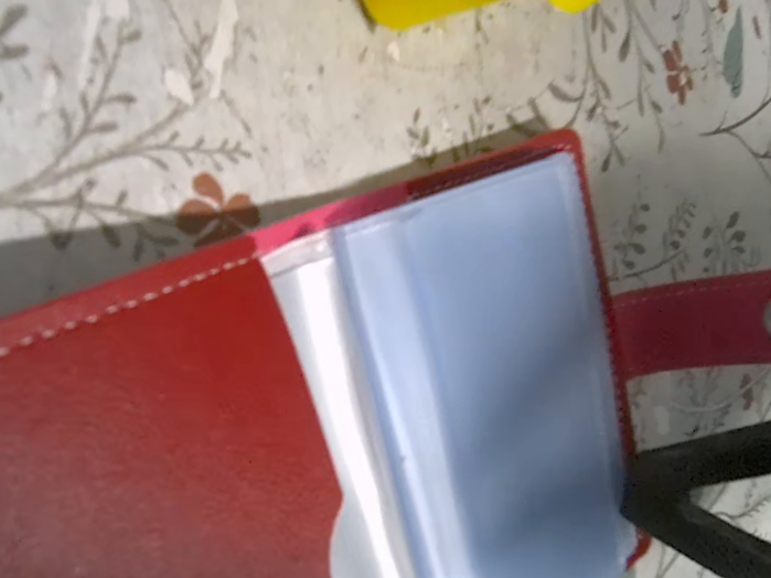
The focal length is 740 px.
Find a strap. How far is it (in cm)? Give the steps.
Location: (763, 314)
Endpoints: (725, 277), (735, 364)
Apparent size = sqrt((735 - 725)^2 + (364 - 277)^2) = 88 px
Actual size ≈ 2.0 cm
Depth = focal length * actual size / apparent size = 740 * 2.0 / 88 = 16.8 cm
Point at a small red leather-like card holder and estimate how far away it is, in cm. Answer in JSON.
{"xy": [116, 458], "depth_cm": 9.3}
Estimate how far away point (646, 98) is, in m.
0.216
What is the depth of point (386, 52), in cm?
14.4
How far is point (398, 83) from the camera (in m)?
0.146
